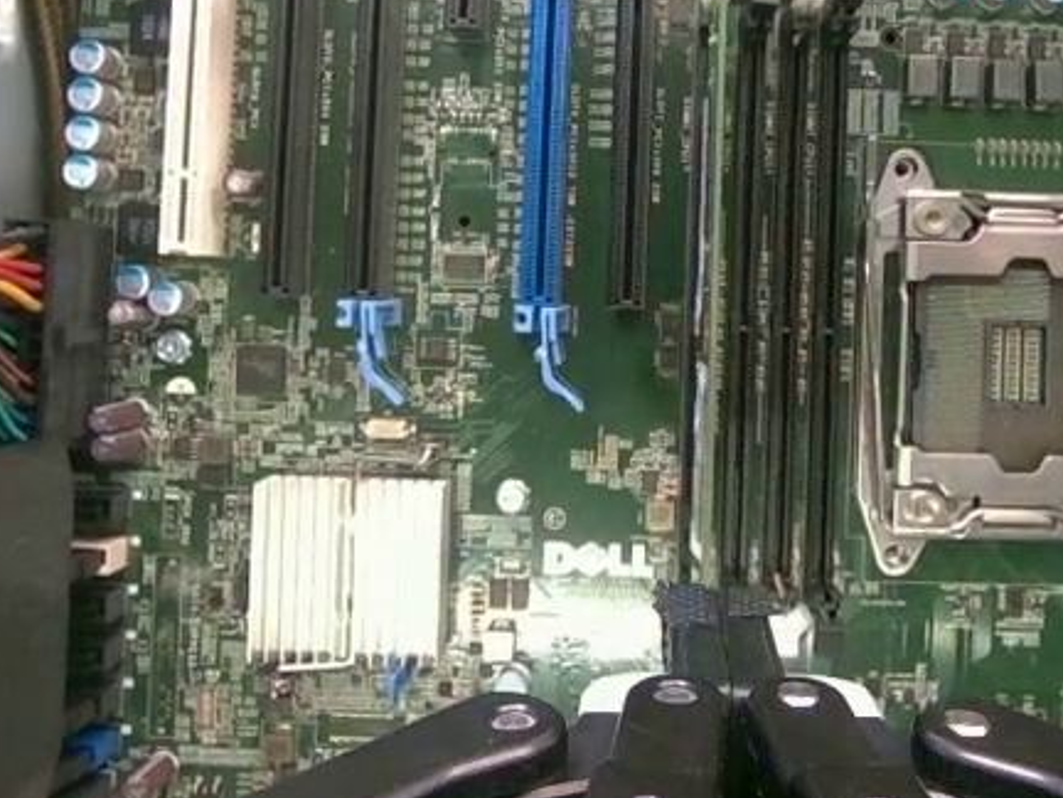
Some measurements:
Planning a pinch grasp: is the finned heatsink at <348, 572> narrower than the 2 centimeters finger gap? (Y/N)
N
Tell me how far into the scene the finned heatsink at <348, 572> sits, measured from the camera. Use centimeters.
22.5 centimeters
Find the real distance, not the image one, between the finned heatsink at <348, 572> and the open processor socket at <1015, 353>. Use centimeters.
16.8 centimeters
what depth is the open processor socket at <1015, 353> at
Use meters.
0.238 meters
